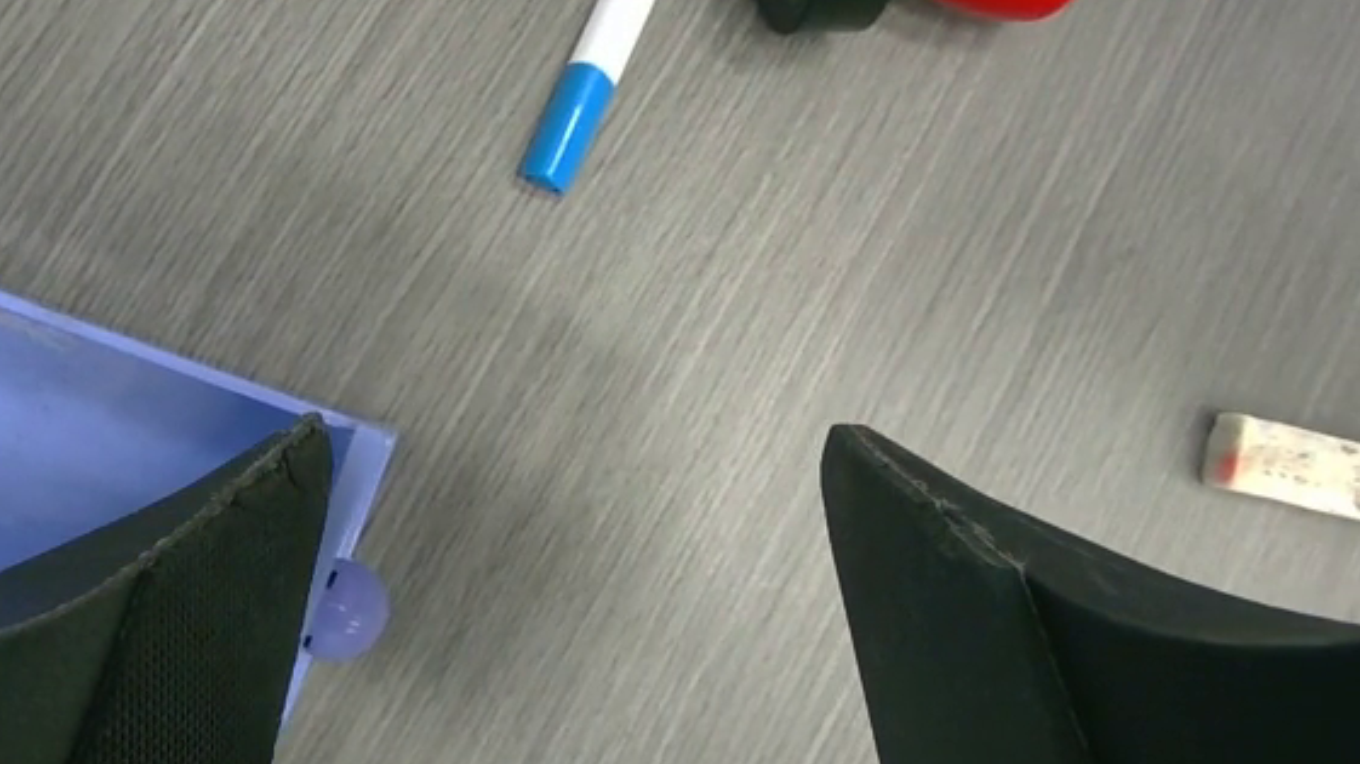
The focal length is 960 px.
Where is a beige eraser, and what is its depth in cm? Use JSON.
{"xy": [1269, 459], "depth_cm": 24.8}
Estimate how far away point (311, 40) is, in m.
0.226
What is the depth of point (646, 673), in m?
0.232
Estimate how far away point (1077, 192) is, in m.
0.256
